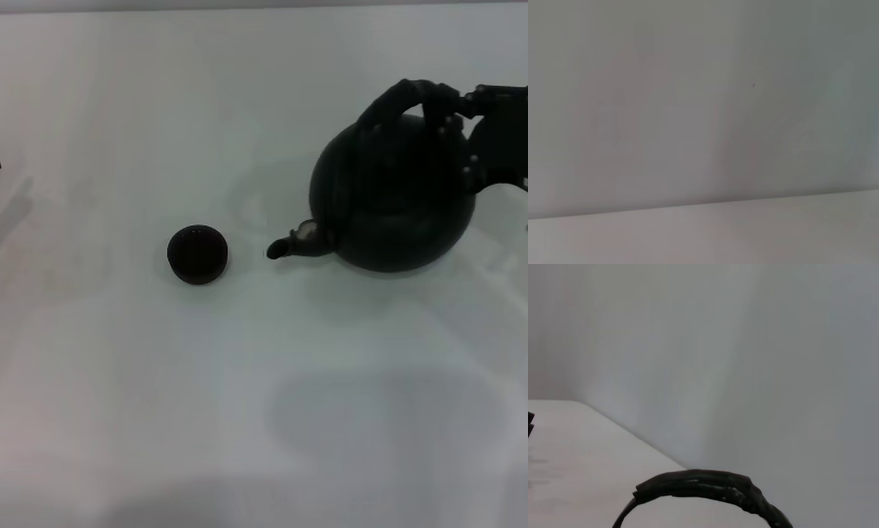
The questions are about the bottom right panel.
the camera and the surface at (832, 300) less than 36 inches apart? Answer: Yes
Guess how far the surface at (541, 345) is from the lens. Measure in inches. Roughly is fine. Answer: 39
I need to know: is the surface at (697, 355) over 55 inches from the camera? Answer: No
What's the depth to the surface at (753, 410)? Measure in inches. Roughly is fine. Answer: 20
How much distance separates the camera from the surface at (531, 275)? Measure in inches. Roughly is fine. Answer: 40
